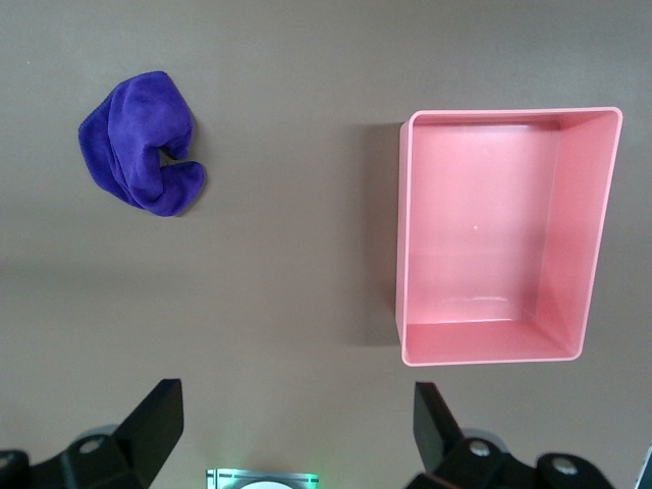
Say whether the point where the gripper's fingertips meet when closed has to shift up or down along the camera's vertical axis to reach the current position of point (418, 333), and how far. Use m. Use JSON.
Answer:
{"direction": "down", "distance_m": 0.071}

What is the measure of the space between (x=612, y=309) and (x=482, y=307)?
0.210 metres

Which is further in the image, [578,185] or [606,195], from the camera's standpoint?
[578,185]

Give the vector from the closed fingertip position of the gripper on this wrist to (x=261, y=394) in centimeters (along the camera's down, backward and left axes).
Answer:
(18.6, -48.5, 10.0)

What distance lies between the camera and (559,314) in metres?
0.562

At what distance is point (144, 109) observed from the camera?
0.482 meters

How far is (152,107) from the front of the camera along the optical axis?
486 millimetres

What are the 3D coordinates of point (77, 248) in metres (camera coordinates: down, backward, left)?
(0.003, -0.574, 0.368)

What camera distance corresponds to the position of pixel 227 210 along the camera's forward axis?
1.849 ft

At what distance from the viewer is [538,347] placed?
0.546 m

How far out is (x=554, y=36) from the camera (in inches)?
20.00

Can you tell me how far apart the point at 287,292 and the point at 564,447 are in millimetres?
565

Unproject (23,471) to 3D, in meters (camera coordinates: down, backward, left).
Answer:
(0.058, -0.100, 0.078)

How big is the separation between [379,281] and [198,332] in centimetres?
29.3

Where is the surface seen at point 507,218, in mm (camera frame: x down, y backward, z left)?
(-40, -573, -262)

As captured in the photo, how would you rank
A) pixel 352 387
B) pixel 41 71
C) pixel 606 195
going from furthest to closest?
pixel 352 387, pixel 41 71, pixel 606 195

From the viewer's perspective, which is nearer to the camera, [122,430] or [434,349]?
[122,430]

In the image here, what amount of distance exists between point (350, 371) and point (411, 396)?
0.371 ft

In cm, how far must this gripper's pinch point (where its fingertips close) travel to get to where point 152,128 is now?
41.4

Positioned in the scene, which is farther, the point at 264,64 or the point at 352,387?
the point at 352,387

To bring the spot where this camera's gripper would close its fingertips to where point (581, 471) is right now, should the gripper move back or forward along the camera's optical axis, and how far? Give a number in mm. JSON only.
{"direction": "back", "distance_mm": 72}

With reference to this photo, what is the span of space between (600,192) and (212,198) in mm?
502

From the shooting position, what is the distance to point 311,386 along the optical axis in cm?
64.6

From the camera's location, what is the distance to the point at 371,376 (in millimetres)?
643

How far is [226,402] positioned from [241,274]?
23.0 cm

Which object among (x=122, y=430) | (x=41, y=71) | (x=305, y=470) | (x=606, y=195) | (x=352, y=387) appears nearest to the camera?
(x=122, y=430)

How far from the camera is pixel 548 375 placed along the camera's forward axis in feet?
2.126
